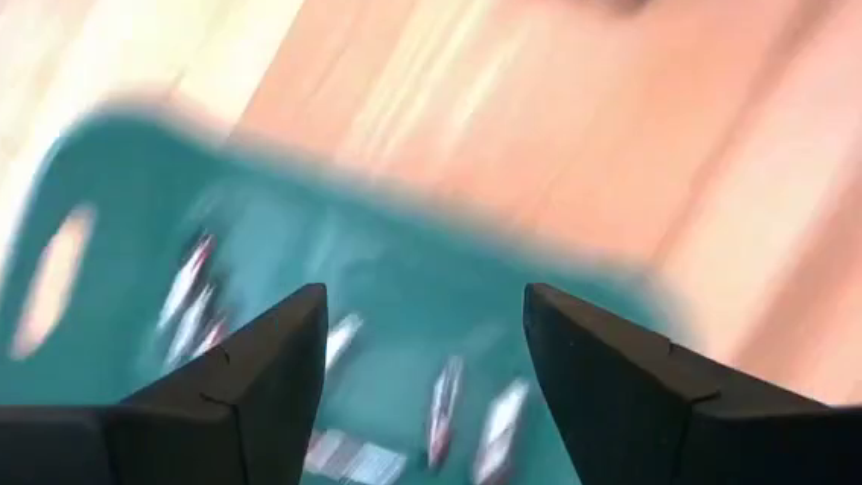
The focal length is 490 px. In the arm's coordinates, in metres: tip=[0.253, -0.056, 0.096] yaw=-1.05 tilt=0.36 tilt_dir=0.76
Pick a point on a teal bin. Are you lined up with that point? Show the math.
Teal bin: pixel (417, 269)
Where the gripper would land: (425, 264)
Error right in the image ≈ -0.004 m
Error up in the image ≈ -0.002 m
Image right, in the arm's axes = (cos(yaw), sin(yaw)) = (cos(-1.05), sin(-1.05)) = (0.498, -0.867)
Image up, in the arm's axes = (-sin(yaw), cos(yaw)) = (0.867, 0.498)
Move = error right × image right + error up × image up = -0.004 × (0.498, -0.867) + (-0.002) × (0.867, 0.498) = (-0.004, 0.002) m
Target = tip + move = (0.253, -0.056) + (-0.004, 0.002) = (0.249, -0.054) m
Distance to move = √((-0.004)² + 0.002²) = 0.004 m
Lined up (within 0.02 m)? 0.004 < 0.02, so yes
